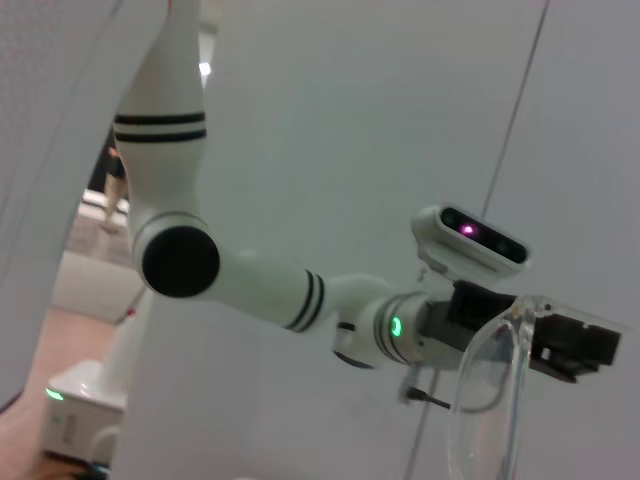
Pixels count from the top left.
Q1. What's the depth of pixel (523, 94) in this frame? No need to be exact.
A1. Somewhere near 31 inches.

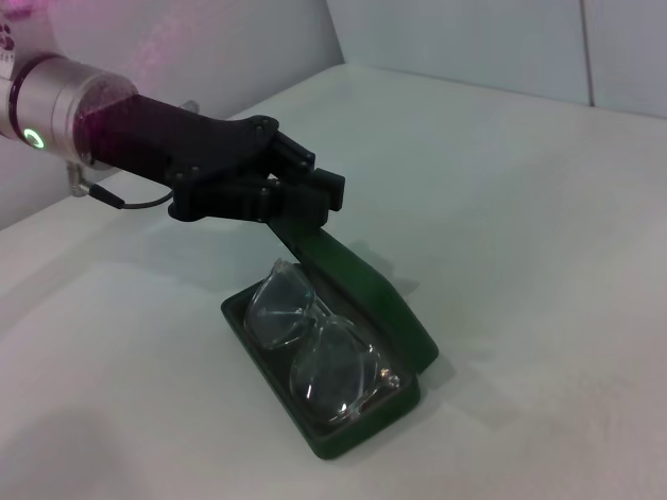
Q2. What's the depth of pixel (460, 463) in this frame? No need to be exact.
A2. Somewhere near 12 inches.

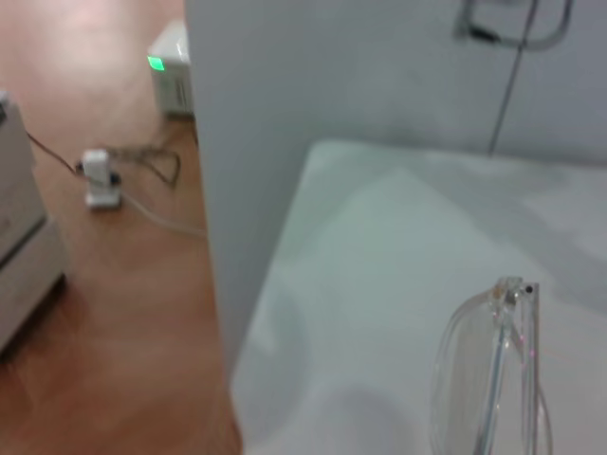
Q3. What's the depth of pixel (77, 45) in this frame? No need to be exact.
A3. Somewhere near 131 inches.

